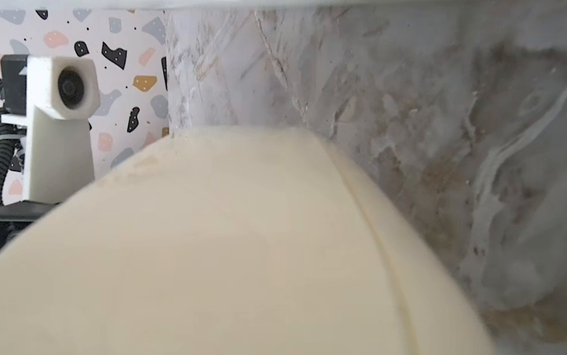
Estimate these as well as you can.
- Which has the larger depth value, the spot at pixel [70, 171] or the spot at pixel [303, 76]? Use a full sentence.
- Measured from the camera, the farther of the spot at pixel [70, 171] and the spot at pixel [303, 76] is the spot at pixel [303, 76].
- Which has the larger depth value, the spot at pixel [507, 194] or the spot at pixel [15, 37]? Use a full sentence.
- Measured from the camera, the farther of the spot at pixel [507, 194] and the spot at pixel [15, 37] is the spot at pixel [15, 37].
- Which has the larger depth value, the spot at pixel [517, 334] or the spot at pixel [32, 104]? Use a full sentence.
- Measured from the camera, the farther of the spot at pixel [517, 334] and the spot at pixel [32, 104] is the spot at pixel [32, 104].
- Camera distance of the spot at pixel [451, 80]? Use a full sentence.
- The camera sees the spot at pixel [451, 80] at a depth of 6.9 inches.
- Could you tell me how far apart the spot at pixel [507, 194] and the spot at pixel [32, 104] really are? Use a full sentence.
- The spot at pixel [32, 104] lies at a distance from the spot at pixel [507, 194] of about 8.8 inches.
- The spot at pixel [303, 76] from the spot at pixel [517, 334], distance? Use a full sentence.
- A string stretched from the spot at pixel [303, 76] to the spot at pixel [517, 334] would measure 7.0 inches.
- What's the as-the-crow-flies distance from the spot at pixel [15, 37] to the spot at pixel [451, 80]? Use a full sentence.
- Taking depth into account, the spot at pixel [15, 37] and the spot at pixel [451, 80] are 24.7 inches apart.
